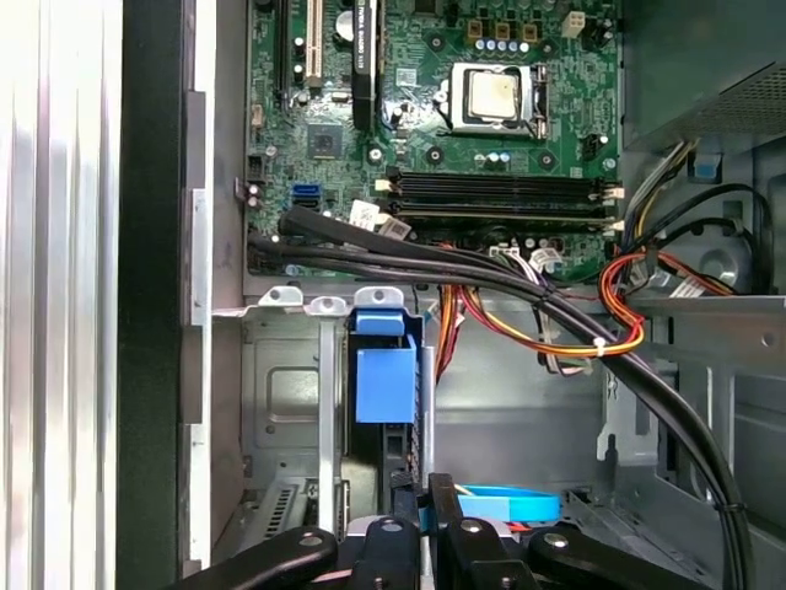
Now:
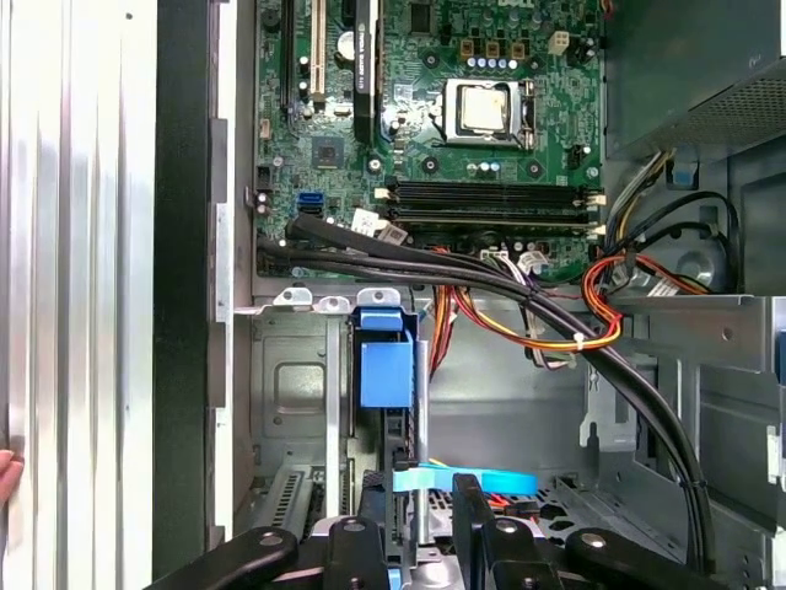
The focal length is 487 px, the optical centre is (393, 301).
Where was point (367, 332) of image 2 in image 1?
[364, 337]
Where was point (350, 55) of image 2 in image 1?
[349, 36]
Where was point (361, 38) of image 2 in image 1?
[361, 13]
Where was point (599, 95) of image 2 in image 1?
[617, 81]
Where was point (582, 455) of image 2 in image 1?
[597, 468]
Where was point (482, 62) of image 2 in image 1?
[491, 44]
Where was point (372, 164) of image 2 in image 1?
[373, 154]
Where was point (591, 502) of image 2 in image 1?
[608, 519]
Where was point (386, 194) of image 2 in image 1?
[387, 186]
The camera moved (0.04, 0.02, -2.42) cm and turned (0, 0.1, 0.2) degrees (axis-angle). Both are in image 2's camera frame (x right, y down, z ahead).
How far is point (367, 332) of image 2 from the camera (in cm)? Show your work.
Match in image 1: (364, 337)
Lens distortion: small
With the camera's turn undone = (364, 337) rotated by (0, -0.1, -0.2) degrees = (363, 337)
Disparity in y = 337 - 332 = 5 px, too small to triangulate
Estimated depth ≈ 20.0 cm
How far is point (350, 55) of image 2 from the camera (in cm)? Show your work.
Match in image 1: (349, 36)
Lens distortion: small
With the camera's turn undone = (349, 36) rotated by (0, -0.1, -0.2) degrees = (347, 36)
Disparity in y = 36 - 55 = -19 px
Pixels from centre = 36 - 301 = -265 px
Depth = (focal length * move down - pixels from centre * move ahead) / disparity = (487 * 0.02 - (-265) * (-2.42)) / (-19) = (9.74 - 641.3) / (-19) = -631.56 / (-19) = 33.2 cm
